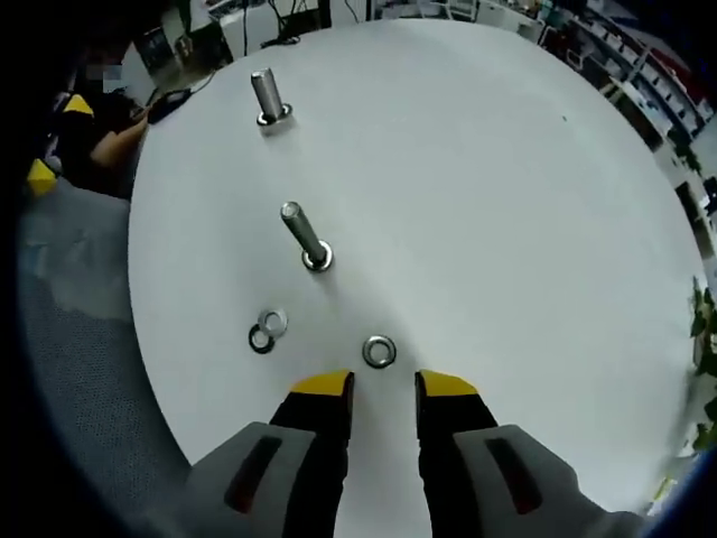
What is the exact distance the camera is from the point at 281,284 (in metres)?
0.14

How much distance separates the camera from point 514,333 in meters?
0.13

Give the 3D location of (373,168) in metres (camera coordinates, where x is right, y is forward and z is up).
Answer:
(-0.001, 0.168, 0.074)

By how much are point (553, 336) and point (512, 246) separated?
7.4 centimetres

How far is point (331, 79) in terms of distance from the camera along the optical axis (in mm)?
218

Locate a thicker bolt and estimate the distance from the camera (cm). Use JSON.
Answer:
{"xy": [266, 96], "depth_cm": 14.9}

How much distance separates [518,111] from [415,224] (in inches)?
9.05

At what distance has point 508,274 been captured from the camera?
5.63 inches

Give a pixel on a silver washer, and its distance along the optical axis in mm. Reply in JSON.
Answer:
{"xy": [379, 351], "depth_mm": 129}

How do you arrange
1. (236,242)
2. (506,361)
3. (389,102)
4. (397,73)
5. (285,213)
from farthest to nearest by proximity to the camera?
(397,73) > (389,102) > (236,242) > (506,361) > (285,213)

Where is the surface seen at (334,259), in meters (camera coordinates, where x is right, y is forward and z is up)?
(-0.025, 0.146, 0.005)

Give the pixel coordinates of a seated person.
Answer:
(89, 113)

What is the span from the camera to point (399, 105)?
19.6 cm

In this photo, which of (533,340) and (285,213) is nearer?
(285,213)

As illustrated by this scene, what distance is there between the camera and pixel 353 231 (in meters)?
0.15

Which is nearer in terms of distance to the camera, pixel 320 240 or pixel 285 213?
pixel 285 213

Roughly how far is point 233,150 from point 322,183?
0.11 metres

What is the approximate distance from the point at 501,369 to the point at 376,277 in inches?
3.91

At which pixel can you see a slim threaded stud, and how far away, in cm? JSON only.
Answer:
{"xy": [301, 233], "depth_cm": 10.6}

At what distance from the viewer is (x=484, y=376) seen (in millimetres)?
123

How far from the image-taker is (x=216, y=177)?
172 millimetres
